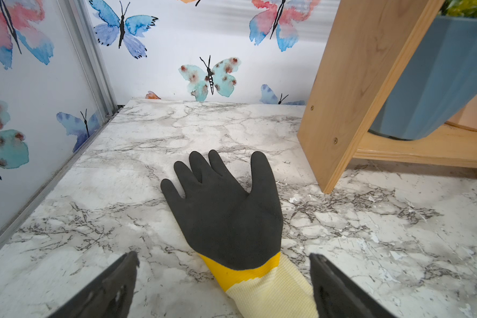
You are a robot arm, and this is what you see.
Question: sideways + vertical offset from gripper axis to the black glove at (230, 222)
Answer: right by 1.0 centimeters and down by 6.4 centimeters

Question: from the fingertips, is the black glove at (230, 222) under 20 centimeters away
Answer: yes

